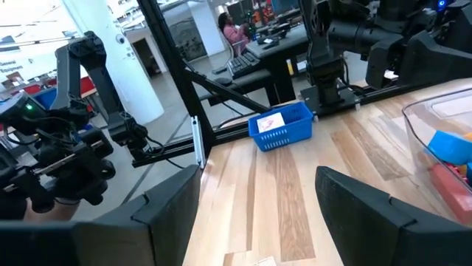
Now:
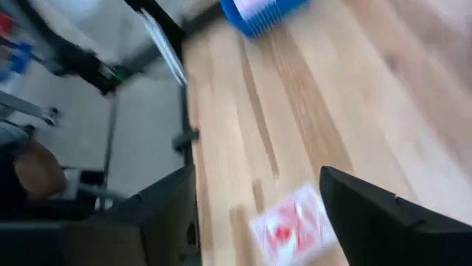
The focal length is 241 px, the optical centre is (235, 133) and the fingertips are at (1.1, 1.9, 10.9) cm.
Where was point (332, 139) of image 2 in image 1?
[303, 230]
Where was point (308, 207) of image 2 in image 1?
out of view
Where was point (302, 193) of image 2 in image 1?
[264, 262]
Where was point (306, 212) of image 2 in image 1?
out of view
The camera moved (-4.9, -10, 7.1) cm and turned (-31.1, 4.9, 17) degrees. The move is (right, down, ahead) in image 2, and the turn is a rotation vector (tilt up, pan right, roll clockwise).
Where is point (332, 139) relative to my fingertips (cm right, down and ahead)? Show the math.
Match in image 1: (303, 230)
Lens distortion: small
With the camera's turn undone = (303, 230) rotated by (31.1, -4.9, -17) degrees = (283, 76)
Disparity in y = 76 - 139 = -63 px
Pixels from centre = 76 - 133 = -57 px
Depth = (focal length * move down - pixels from centre * move ahead) / disparity = (241 * (-10) - (-57) * 7.1) / (-63) = (-2410 - (-404.7)) / (-63) = -2005.3 / (-63) = 31.8 cm
Right of the camera ~ 12.9 cm
Down from the camera ~ 0.7 cm
Offset = (right, down, depth) - fingertips = (12.9, 0.7, 31.8) - (1.1, 1.9, 10.9) = (11.8, -1.2, 20.9) cm
Between the fingers? no
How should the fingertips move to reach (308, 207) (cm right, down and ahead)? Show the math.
Match in image 1: out of view, so can't triangulate
Estimated depth ~ 27.7 cm
Right of the camera = (x - centre x) * depth / focal length = (308 - 235) * 27.7 / 241 = 8.4 cm
Down from the camera = (y - centre y) * depth / focal length = (207 - 133) * 27.7 / 241 = 8.5 cm
Offset = (right, down, depth) - fingertips = (8.4, 8.5, 27.7) - (1.1, 1.9, 10.9) = (7.3, 6.6, 16.8) cm
Between the fingers? no
